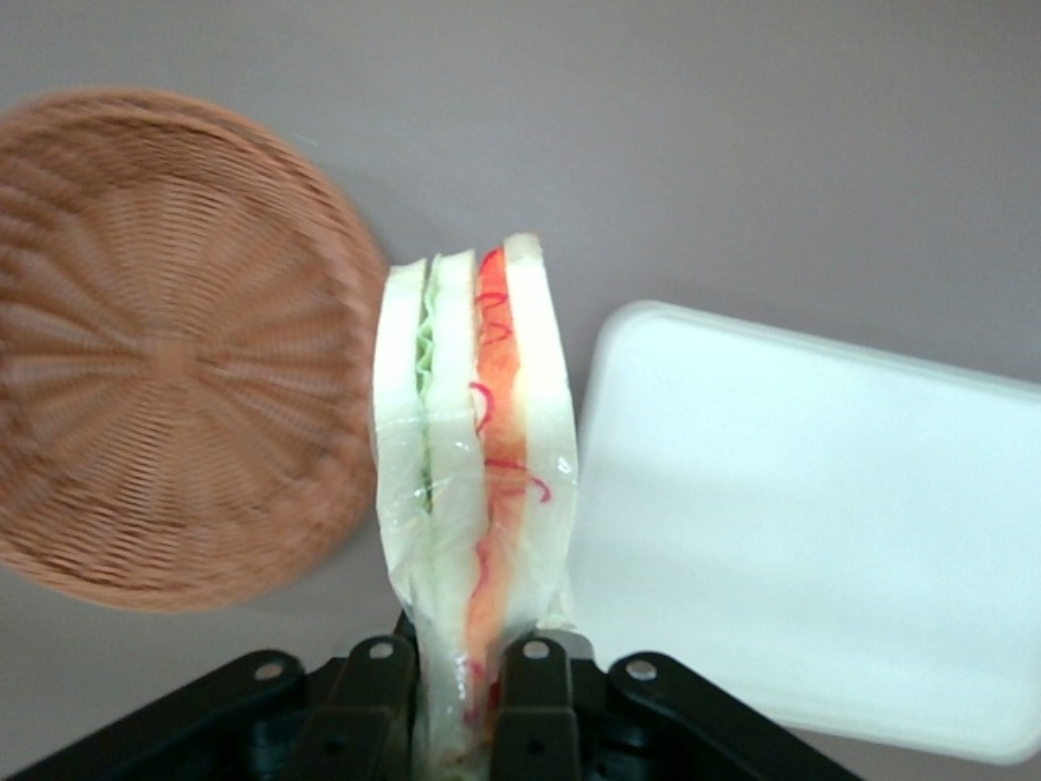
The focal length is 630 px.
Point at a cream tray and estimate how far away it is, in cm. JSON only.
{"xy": [814, 521], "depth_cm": 43.3}
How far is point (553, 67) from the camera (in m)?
0.391
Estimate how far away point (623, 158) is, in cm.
39.9
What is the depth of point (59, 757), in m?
0.088
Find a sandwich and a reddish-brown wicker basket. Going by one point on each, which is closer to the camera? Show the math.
Sandwich: at (474, 458), depth ≈ 13.2 cm
Reddish-brown wicker basket: at (165, 342), depth ≈ 38.9 cm
Depths: 13.2 < 38.9
Answer: sandwich
